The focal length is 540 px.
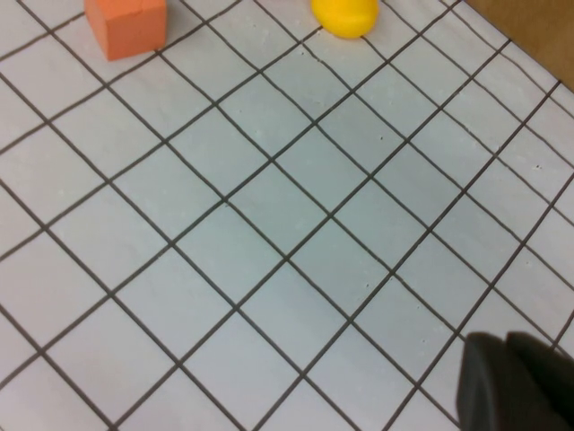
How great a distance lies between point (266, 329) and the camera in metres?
0.28

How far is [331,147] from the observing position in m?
0.34

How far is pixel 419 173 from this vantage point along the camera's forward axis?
346mm

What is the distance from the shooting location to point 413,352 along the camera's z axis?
29.8 cm

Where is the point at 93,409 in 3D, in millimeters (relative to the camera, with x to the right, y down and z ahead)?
(-87, 82, 250)

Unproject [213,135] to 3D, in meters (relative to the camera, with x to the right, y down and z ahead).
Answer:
(-0.042, -0.055, 0.321)

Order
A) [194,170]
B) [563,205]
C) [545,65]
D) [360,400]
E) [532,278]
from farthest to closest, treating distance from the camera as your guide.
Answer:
[545,65], [563,205], [532,278], [194,170], [360,400]

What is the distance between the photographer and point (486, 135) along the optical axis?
1.219 feet

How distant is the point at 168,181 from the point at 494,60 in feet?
0.85

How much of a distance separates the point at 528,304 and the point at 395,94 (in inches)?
6.22

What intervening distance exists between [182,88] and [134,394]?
0.582 ft

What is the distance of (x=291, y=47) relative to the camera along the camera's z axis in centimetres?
36.1

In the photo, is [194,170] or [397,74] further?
[397,74]

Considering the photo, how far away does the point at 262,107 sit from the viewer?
33.7 cm

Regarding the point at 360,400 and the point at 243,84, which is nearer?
the point at 360,400

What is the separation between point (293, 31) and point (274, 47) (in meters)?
0.02

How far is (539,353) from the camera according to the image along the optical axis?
103 mm

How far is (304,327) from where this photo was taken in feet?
0.95

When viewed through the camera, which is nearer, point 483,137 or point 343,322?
point 343,322

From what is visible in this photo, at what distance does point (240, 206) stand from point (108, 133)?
84 millimetres

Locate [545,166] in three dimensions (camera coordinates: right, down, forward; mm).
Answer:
(177, -42, 373)

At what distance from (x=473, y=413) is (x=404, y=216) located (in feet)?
0.75

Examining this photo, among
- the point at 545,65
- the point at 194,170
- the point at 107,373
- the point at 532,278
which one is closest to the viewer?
the point at 107,373
